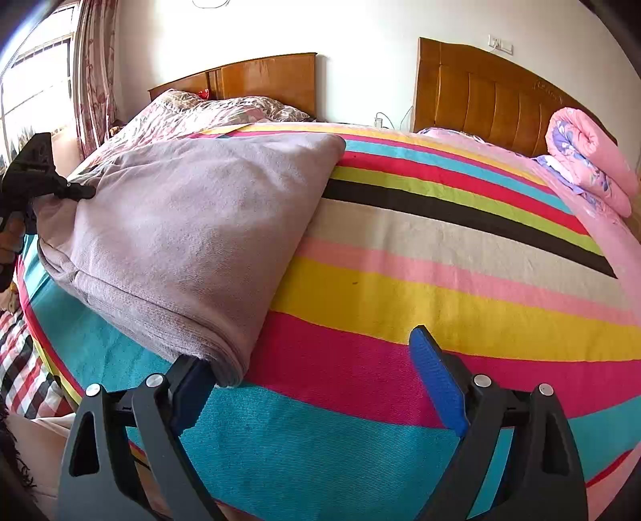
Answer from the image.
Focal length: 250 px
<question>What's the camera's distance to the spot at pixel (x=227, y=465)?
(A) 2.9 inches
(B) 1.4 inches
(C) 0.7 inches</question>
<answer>A</answer>
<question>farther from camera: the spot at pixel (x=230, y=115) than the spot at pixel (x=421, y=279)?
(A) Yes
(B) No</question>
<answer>A</answer>
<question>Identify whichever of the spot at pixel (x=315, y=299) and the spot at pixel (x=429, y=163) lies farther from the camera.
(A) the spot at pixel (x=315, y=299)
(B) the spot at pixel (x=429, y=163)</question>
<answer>B</answer>
